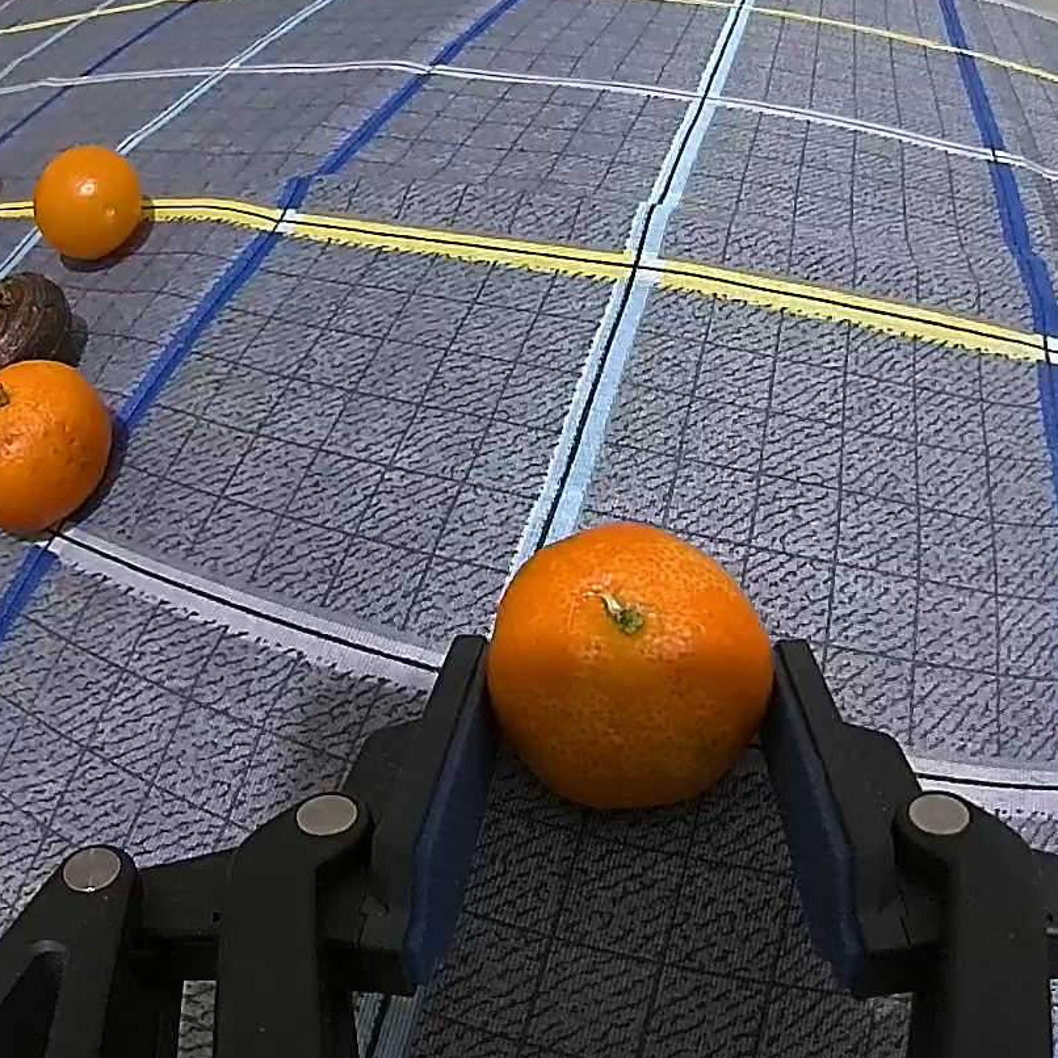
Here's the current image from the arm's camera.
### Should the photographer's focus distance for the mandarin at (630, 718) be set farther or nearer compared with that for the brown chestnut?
nearer

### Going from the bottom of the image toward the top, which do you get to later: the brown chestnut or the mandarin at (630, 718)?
the brown chestnut

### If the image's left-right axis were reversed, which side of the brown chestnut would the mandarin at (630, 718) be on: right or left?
left

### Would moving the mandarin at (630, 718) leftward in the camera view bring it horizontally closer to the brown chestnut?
yes

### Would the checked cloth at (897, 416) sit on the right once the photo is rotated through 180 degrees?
no

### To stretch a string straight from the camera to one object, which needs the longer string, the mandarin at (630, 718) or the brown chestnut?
the brown chestnut

